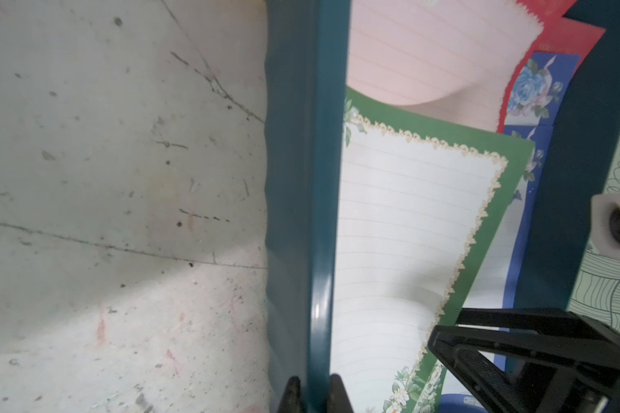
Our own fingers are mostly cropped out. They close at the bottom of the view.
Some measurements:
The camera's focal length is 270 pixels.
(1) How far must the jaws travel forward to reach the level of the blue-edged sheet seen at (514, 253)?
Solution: About 13 centimeters.
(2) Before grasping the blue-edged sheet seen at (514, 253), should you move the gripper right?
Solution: Yep.
